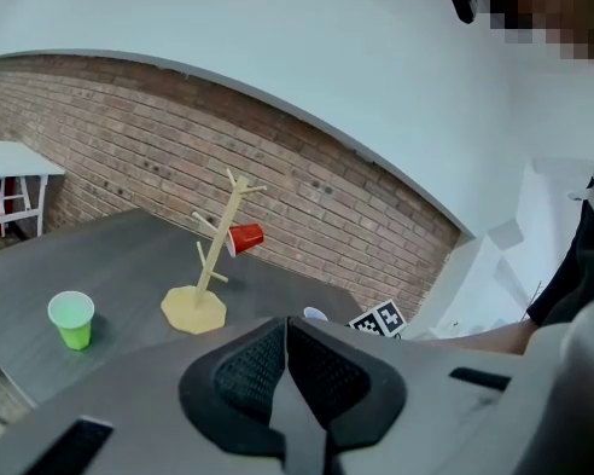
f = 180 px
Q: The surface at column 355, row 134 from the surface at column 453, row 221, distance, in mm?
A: 885 millimeters
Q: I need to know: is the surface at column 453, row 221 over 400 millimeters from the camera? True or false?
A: true
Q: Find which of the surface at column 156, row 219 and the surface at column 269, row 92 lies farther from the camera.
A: the surface at column 156, row 219
